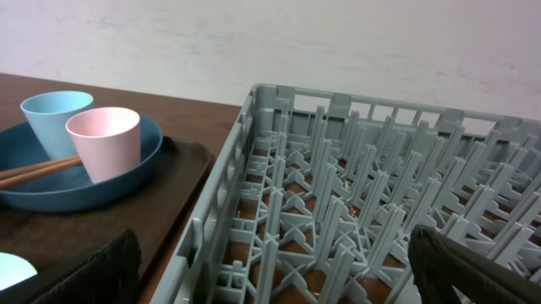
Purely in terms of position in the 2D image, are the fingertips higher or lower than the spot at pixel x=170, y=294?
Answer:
higher
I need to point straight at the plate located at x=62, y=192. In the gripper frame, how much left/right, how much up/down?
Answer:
203 mm to the left, 78 mm down
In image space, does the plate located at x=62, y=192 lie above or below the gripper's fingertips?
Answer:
above
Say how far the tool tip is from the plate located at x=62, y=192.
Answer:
around 266 mm
